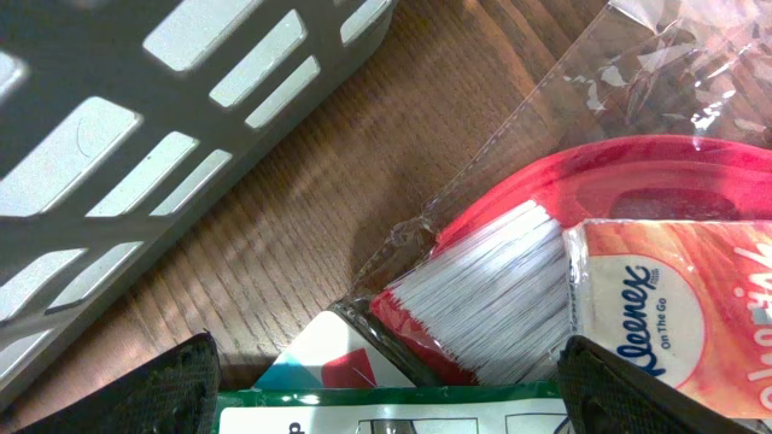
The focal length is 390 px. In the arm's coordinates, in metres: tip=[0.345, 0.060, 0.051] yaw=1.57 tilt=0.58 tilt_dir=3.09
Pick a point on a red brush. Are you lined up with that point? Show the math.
Red brush: at (507, 289)
Where the gripper would land: (381, 323)
Offset right in the picture ≈ 0.046 m
Offset up in the picture ≈ 0.014 m
Picture right, in the arm's axes = (cos(yaw), sin(yaw)) = (cos(1.57), sin(1.57)) = (0.001, 1.000)
Picture up, in the arm's axes = (-sin(yaw), cos(yaw)) = (-1.000, 0.001)
Move = offset right × picture right + offset up × picture up = 0.046 × (0.001, 1.000) + 0.014 × (-1.000, 0.001) = (-0.014, 0.046) m
Goal = tip + move = (0.345, 0.060) + (-0.014, 0.046) = (0.331, 0.106) m
Length of the move = √((-0.014)² + 0.046²) = 0.048 m
Lined up (within 0.02 m)? 0.048 ≥ 0.02, so no
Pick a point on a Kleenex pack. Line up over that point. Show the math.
Kleenex pack: at (676, 314)
Where the gripper would land: (381, 323)
Offset right in the picture ≈ 0.078 m
Offset up in the picture ≈ 0.010 m
Picture right, in the arm's axes = (cos(yaw), sin(yaw)) = (cos(1.57), sin(1.57)) = (0.001, 1.000)
Picture up, in the arm's axes = (-sin(yaw), cos(yaw)) = (-1.000, 0.001)
Move = offset right × picture right + offset up × picture up = 0.078 × (0.001, 1.000) + 0.010 × (-1.000, 0.001) = (-0.010, 0.078) m
Goal = tip + move = (0.345, 0.060) + (-0.010, 0.078) = (0.335, 0.138) m
Length of the move = √((-0.010)² + 0.078²) = 0.079 m
Lined up before moving (within 0.02 m)? 0.079 ≥ 0.02, so no
